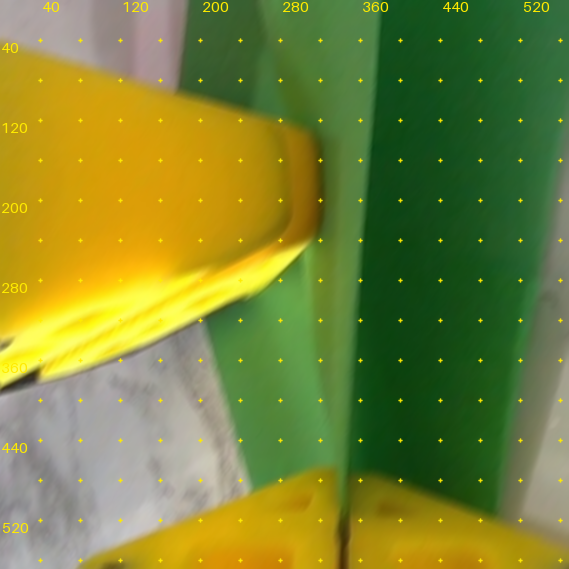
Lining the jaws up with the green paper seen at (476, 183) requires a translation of 1.7 centimetres to the right and 4.5 centimetres up.
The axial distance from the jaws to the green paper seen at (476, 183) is 1.1 centimetres.
